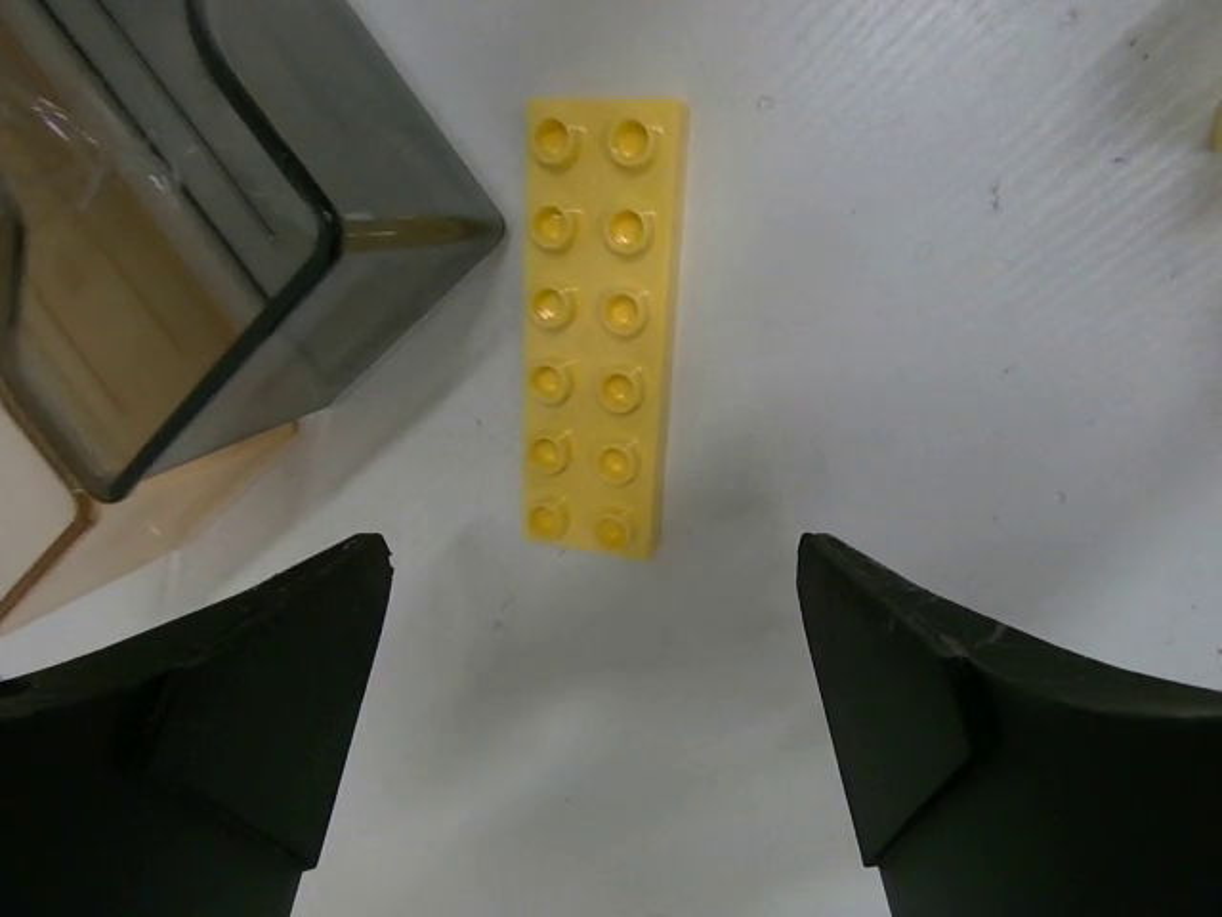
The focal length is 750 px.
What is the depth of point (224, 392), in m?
0.126
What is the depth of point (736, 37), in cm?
14.0
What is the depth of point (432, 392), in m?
0.185
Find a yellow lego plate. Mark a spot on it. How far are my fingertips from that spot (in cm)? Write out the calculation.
Where the fingertips would meet: pixel (587, 550), depth ≈ 14.9 cm
Yellow lego plate: pixel (604, 157), depth ≈ 14.6 cm
Ahead = object depth − fingertip depth = 14.6 − 14.9 = -0.3 cm
Right of the fingertips ≈ 0.3 cm
Down from the fingertips ≈ -7.7 cm
Total distance = √(ahead² + right² + down²) = √((-0.3)² + 0.3² + (-7.7)²) = 7.7 cm
